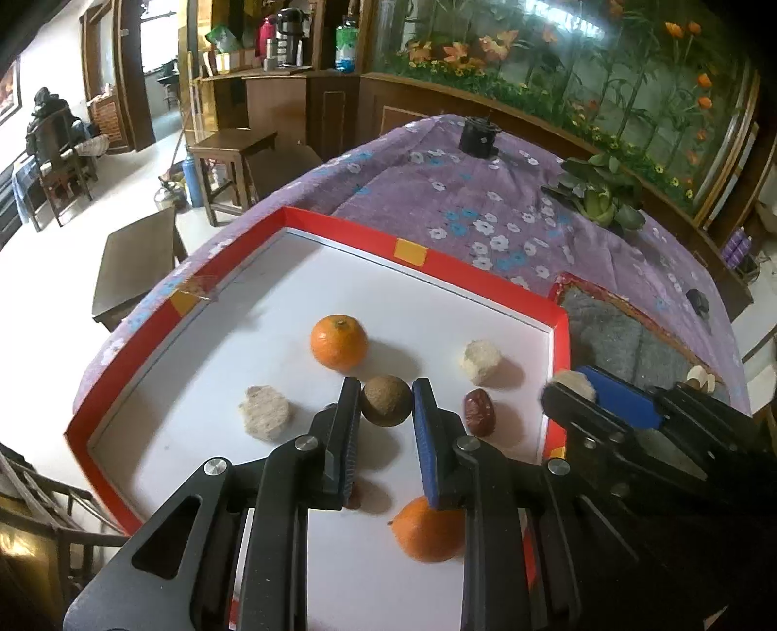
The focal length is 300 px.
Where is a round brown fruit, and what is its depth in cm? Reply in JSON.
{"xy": [387, 397], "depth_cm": 11.0}
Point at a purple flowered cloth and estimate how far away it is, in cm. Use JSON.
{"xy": [408, 185], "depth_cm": 34.7}
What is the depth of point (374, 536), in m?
0.119
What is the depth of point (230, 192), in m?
1.416
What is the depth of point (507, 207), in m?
0.350
